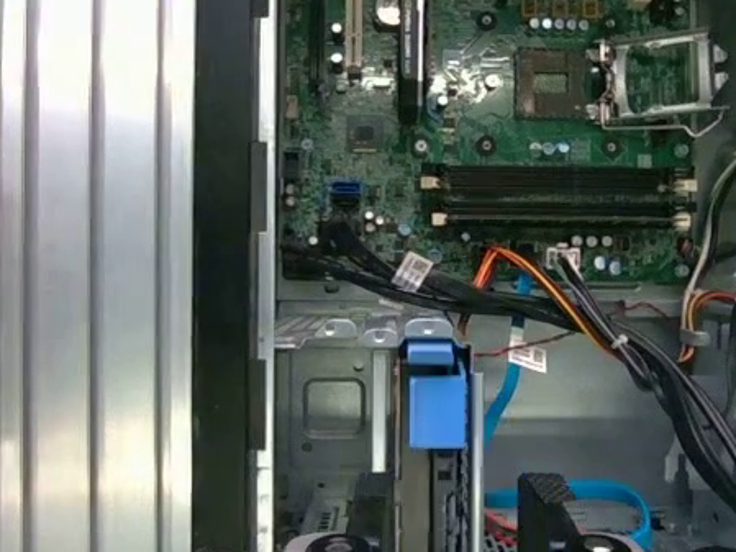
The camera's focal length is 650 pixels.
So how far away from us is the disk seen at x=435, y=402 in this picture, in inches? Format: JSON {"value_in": 9.5}
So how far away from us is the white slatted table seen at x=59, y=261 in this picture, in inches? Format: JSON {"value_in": 15.9}
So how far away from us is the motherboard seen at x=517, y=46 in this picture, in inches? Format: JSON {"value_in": 14.8}
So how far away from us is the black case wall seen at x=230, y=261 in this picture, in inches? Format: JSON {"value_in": 8.9}
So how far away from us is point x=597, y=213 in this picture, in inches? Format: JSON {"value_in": 14.5}
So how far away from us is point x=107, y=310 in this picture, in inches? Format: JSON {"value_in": 15.9}
